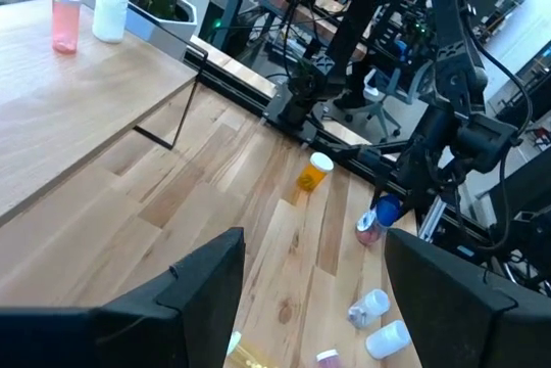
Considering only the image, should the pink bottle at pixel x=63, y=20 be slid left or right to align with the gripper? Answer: right
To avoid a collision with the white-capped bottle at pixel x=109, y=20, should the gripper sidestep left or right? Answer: right
